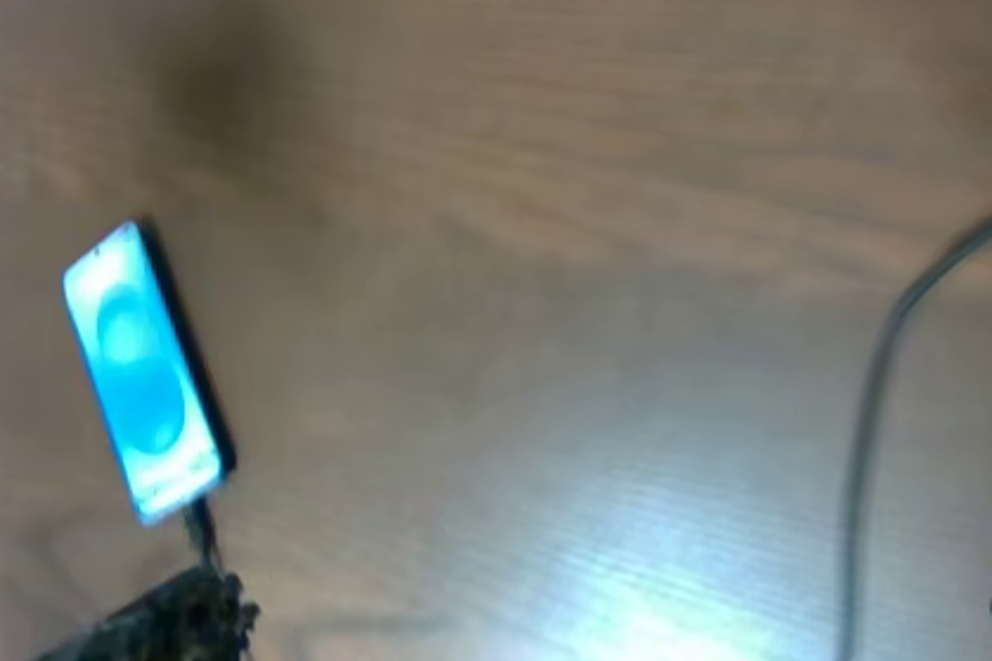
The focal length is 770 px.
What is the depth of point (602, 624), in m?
0.337
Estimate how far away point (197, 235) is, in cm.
42.7
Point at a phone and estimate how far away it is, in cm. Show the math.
Position in the image: (174, 448)
Opposite edges: (99, 244), (191, 501)
Apparent span = sqrt((191 - 99)^2 + (501 - 244)^2) = 273 px
Real span: about 15.9 cm
Distance = focal length * real span / apparent span = 770 * 15.9 / 273 = 44.8 cm
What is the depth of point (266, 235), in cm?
40.9
